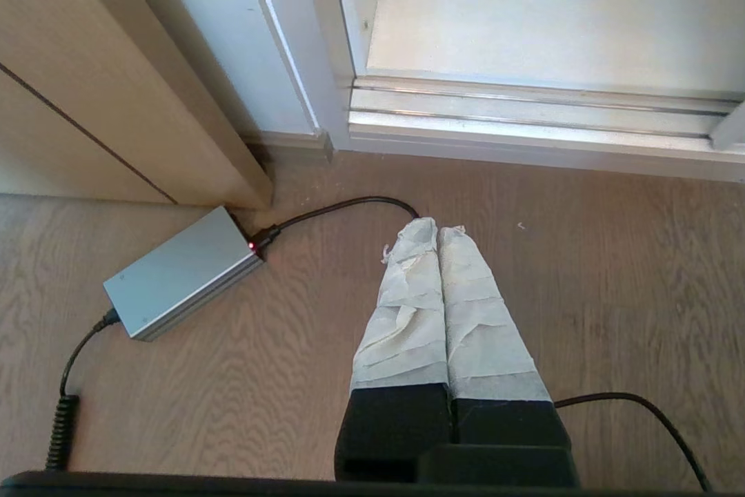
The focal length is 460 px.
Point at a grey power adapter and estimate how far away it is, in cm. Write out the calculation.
Position in the image: (207, 257)
Edge pixels: (119, 316), (243, 234)
Apparent size = sqrt((243 - 119)^2 + (316 - 234)^2) = 149 px
Real size: about 21.2 cm
Depth = focal length * real size / apparent size = 460 * 21.2 / 149 = 65.4 cm
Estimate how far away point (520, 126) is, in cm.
69.7
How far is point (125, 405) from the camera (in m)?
0.665
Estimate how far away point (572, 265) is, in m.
0.700
